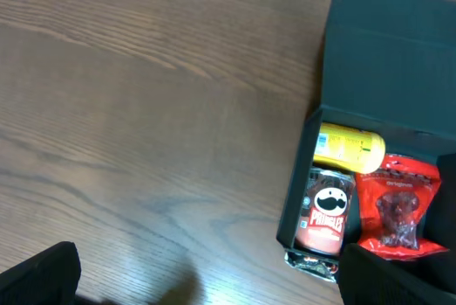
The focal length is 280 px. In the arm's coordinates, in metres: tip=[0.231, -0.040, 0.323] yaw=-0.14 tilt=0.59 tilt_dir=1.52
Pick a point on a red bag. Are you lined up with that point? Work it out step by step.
Red bag: at (397, 190)
Where the gripper would land: (216, 209)
Gap right in the picture ~ 0.238 m
Gap up in the picture ~ 0.030 m
Picture right, in the arm's axes = (cos(yaw), sin(yaw)) = (cos(-0.14), sin(-0.14)) = (0.990, -0.140)
Picture up, in the arm's axes = (-sin(yaw), cos(yaw)) = (0.140, 0.990)
Move = gap right * picture right + gap up * picture up = 0.238 * (0.990, -0.140) + 0.030 * (0.140, 0.990) = (0.240, -0.004) m
Goal = tip + move = (0.231, -0.040) + (0.240, -0.004) = (0.471, -0.044) m
Distance to move = sqrt(0.240**2 + (-0.004)**2) = 0.240 m
Lined up (within 0.02 m)? 0.240 >= 0.02, so no
